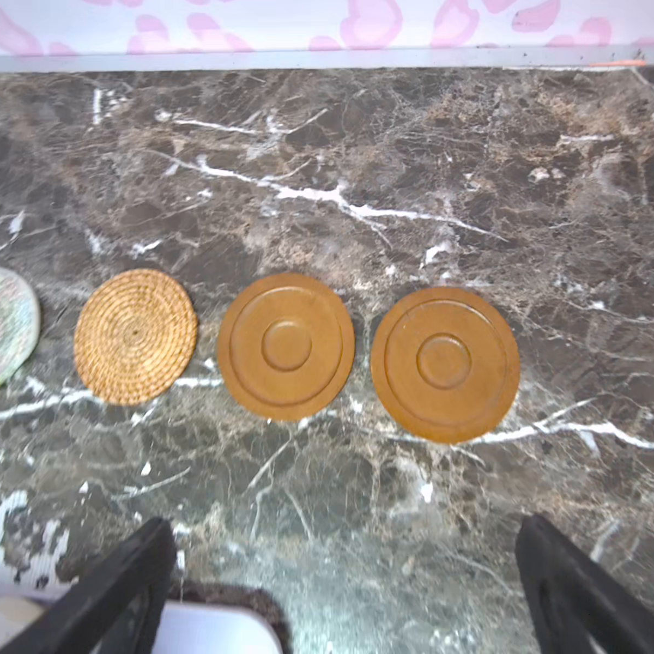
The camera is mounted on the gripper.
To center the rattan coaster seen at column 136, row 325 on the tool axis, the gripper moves 17cm left and 5cm down.
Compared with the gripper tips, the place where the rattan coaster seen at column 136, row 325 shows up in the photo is higher.
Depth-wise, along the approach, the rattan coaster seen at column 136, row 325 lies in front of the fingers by 22cm.
